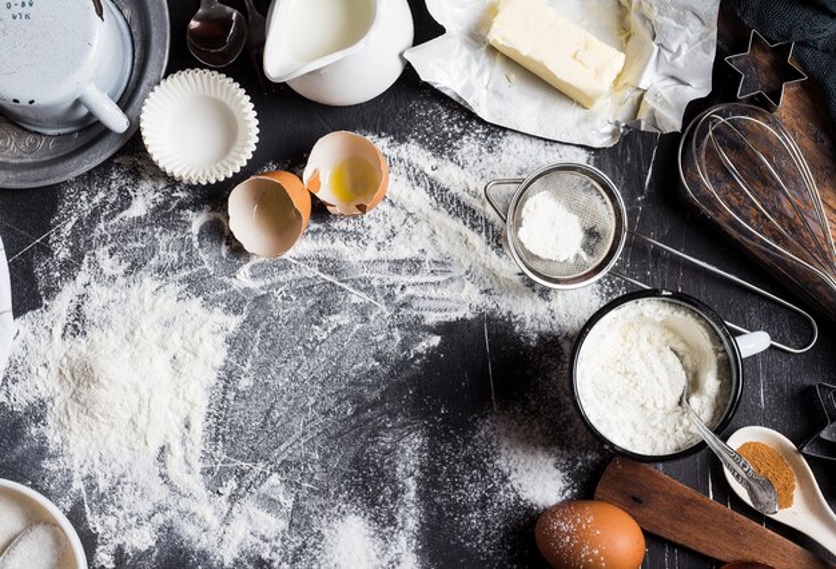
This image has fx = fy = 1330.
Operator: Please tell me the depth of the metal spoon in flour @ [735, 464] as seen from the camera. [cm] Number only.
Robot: 65.9
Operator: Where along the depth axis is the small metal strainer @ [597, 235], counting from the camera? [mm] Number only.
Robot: 703
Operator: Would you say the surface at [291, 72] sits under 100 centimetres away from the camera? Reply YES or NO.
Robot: YES
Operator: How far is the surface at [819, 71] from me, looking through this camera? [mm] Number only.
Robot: 696
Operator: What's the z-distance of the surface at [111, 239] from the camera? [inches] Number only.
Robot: 28.5
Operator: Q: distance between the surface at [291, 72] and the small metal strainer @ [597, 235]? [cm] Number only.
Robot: 18.1
